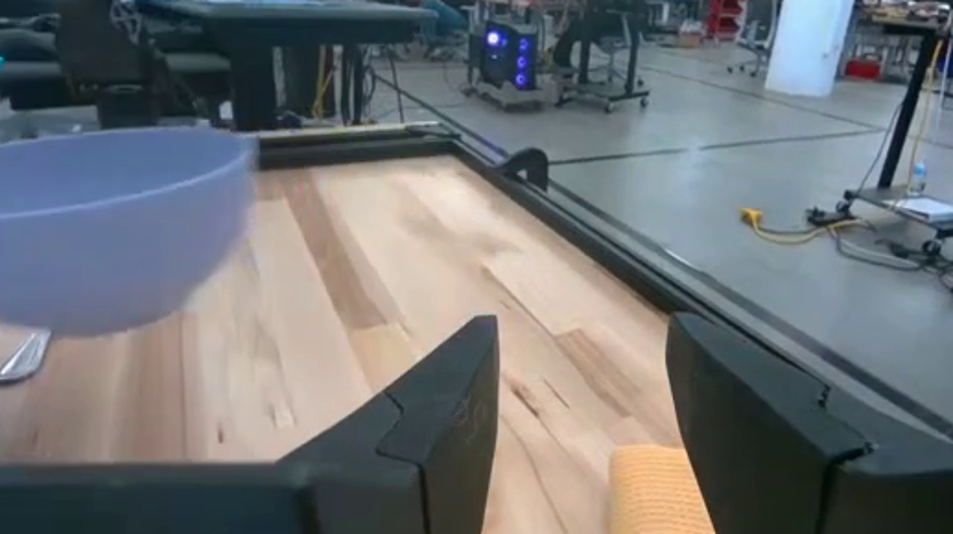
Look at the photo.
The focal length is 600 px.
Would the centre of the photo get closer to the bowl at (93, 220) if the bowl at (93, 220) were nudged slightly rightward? Yes.
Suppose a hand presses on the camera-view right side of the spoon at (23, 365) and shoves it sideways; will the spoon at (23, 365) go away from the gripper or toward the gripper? Away from the gripper.
